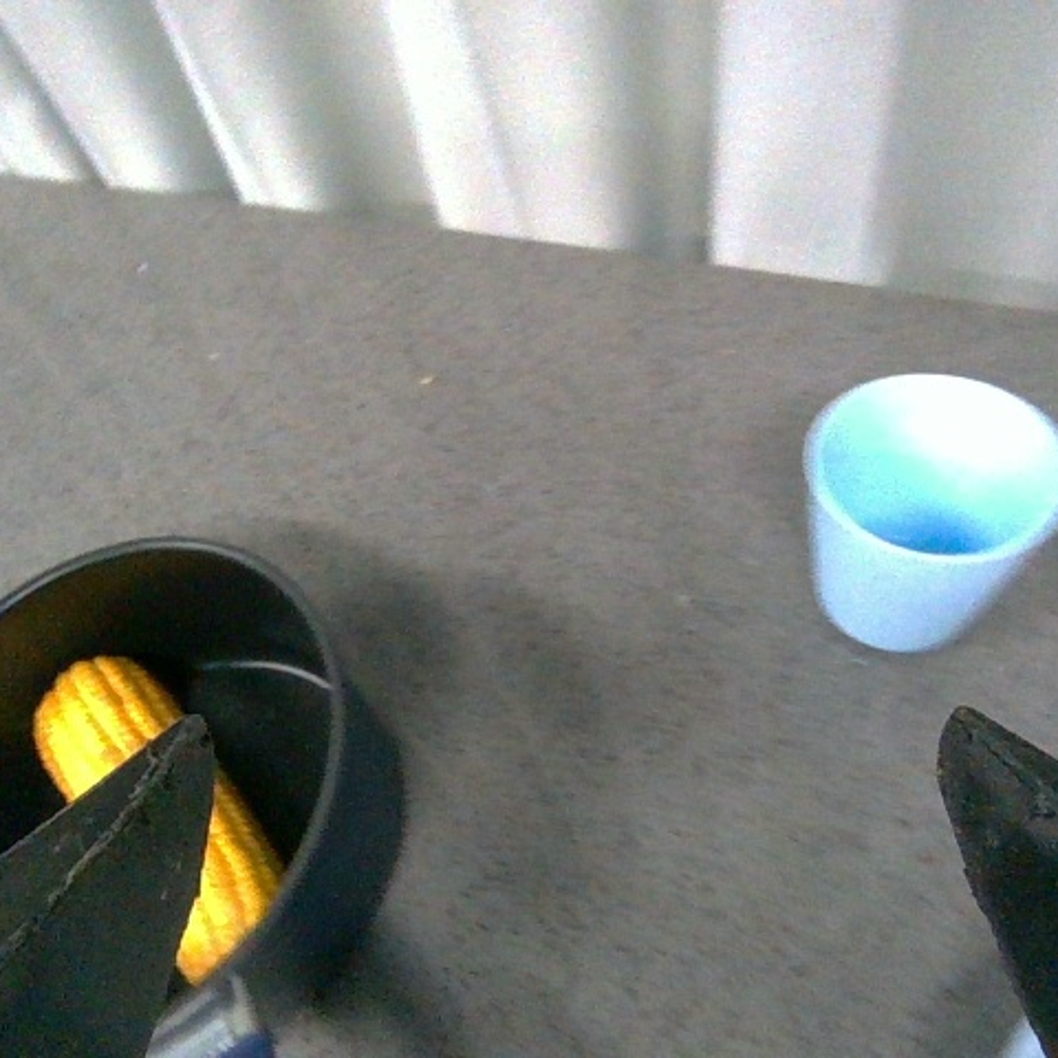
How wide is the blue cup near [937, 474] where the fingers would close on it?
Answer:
99 mm, roughly.
